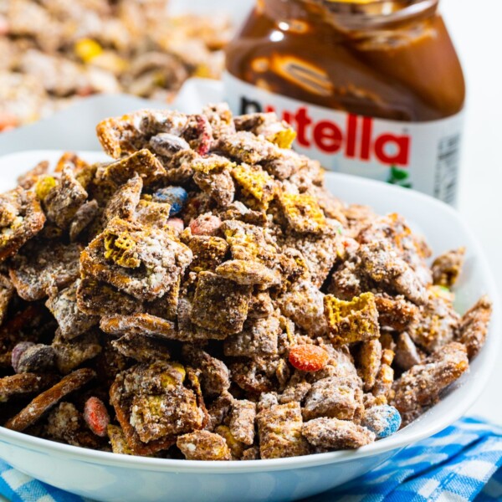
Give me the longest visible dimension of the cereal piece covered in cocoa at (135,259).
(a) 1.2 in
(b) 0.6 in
a
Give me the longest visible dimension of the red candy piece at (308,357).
0.4 in
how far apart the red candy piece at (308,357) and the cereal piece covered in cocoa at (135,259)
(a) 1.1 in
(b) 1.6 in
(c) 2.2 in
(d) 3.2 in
c
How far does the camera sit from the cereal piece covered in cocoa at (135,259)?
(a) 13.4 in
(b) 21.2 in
a
